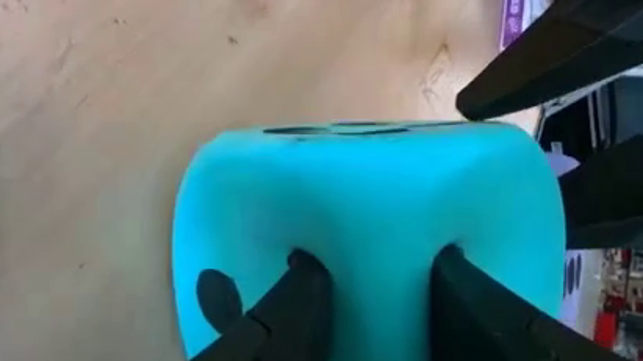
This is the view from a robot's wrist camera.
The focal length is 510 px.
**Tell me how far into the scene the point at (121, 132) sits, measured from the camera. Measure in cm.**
Approximately 13.0 centimetres.

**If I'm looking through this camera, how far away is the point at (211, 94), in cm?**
That's 15.5 centimetres.

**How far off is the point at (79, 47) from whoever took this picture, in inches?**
Around 4.7 inches.

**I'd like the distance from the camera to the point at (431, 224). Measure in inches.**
3.6 inches from the camera.

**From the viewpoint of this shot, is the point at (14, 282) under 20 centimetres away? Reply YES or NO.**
YES

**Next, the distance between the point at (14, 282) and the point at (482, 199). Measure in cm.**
About 10.2 centimetres.

